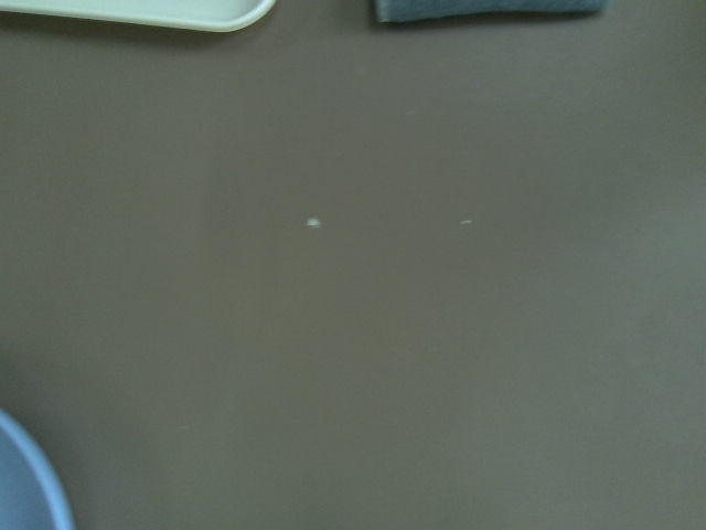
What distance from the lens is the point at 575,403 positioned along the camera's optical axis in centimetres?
26.4

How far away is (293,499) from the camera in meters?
0.282

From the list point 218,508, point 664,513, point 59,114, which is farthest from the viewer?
point 59,114

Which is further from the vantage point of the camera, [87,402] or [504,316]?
[87,402]

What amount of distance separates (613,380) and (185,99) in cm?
28.1

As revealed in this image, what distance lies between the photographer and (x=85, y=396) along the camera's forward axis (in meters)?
0.300

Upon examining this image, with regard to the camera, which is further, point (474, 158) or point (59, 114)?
point (59, 114)

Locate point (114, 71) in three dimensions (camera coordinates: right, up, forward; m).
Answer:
(-0.143, 0.115, 0.304)

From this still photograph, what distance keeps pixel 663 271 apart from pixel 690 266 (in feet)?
0.042

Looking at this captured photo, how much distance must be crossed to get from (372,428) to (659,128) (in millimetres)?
217

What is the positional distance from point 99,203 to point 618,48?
30.1 centimetres

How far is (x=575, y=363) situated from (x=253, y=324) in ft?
0.572

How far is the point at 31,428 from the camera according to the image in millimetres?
304

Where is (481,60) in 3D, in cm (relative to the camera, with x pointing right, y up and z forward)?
(6.9, 11.0, 27.5)

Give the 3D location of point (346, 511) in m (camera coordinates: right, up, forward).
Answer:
(-0.004, -0.135, 0.277)

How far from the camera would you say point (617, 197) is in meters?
0.264

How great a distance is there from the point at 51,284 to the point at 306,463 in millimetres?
185

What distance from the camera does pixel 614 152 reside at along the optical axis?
0.265 m

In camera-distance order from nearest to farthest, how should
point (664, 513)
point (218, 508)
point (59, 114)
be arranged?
point (664, 513), point (218, 508), point (59, 114)

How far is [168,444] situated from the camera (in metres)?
0.293

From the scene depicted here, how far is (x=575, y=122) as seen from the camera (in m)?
0.268

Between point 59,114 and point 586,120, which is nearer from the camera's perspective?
point 586,120

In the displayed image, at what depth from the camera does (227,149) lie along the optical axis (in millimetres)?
293
